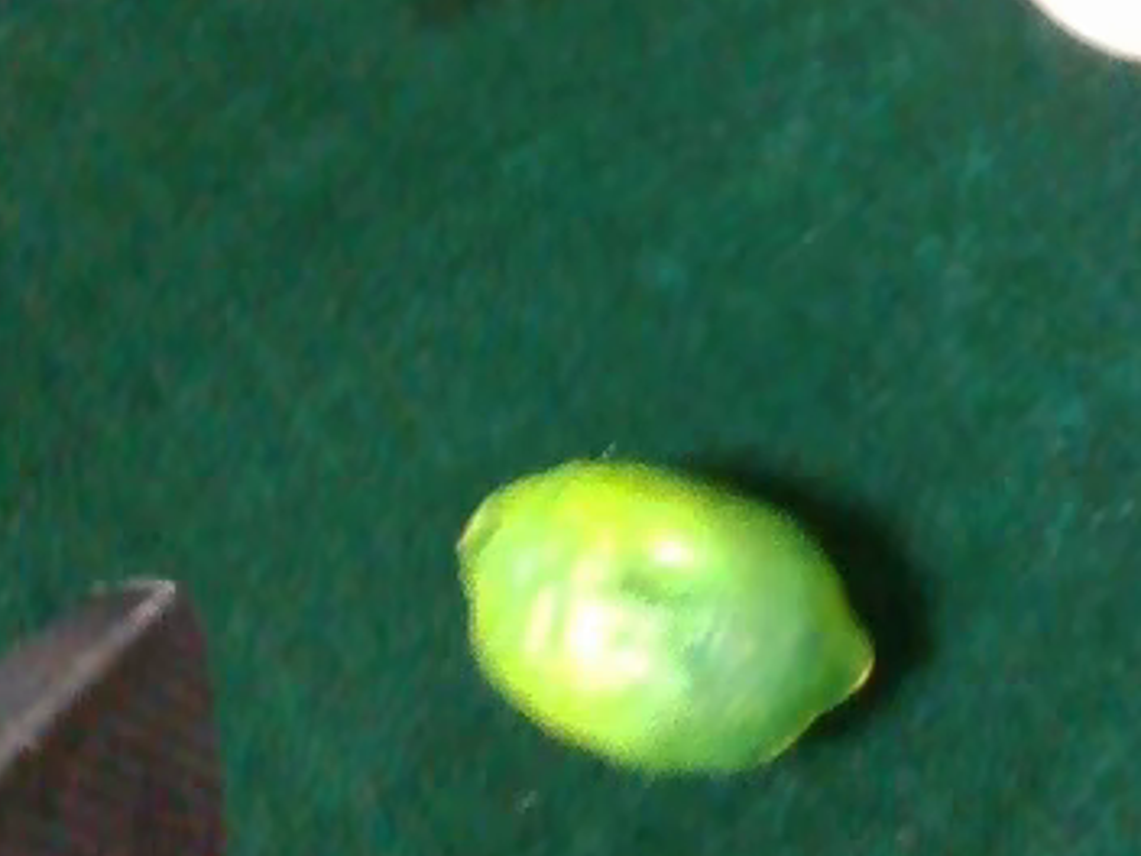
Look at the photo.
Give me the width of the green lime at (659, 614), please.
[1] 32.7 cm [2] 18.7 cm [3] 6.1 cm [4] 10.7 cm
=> [3]
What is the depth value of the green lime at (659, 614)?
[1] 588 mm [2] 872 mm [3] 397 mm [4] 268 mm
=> [3]
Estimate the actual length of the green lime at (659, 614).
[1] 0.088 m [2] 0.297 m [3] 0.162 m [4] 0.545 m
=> [1]
